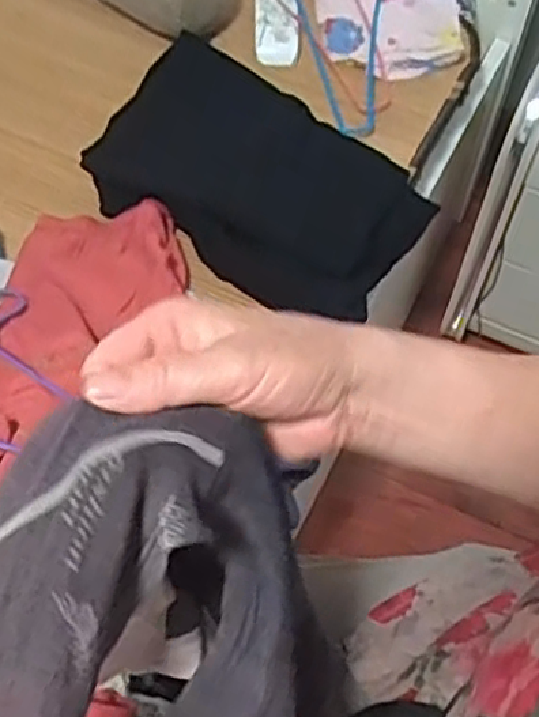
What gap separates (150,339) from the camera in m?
0.36

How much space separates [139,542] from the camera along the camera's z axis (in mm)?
329

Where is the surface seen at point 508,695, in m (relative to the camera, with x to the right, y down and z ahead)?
(0.092, 0.130, 0.319)

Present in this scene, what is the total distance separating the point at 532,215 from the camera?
3.469 feet

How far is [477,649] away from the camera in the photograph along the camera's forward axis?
429mm

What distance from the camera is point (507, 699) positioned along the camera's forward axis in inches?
12.52

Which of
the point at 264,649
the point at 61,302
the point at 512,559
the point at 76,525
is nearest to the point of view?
the point at 76,525

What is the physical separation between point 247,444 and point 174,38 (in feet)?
2.67

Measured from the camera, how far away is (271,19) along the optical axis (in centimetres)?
107.5

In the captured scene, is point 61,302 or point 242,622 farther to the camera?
point 61,302

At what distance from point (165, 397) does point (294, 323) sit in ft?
0.22

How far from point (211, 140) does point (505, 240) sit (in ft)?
1.29

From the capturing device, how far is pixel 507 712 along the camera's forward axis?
314 millimetres

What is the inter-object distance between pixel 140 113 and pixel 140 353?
719 millimetres

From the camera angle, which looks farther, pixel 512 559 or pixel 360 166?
pixel 360 166

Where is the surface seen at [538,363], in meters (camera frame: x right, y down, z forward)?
(0.126, 0.003, 0.406)

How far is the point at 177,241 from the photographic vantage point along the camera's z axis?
2.964ft

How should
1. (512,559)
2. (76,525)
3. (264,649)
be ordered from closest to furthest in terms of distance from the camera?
(76,525) < (264,649) < (512,559)

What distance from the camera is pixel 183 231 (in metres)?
0.91

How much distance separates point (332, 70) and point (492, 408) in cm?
73.7

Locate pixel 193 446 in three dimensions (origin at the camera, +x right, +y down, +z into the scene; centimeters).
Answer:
(-2.8, 3.4, 32.7)

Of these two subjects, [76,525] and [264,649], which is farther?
[264,649]

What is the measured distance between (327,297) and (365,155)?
0.649ft
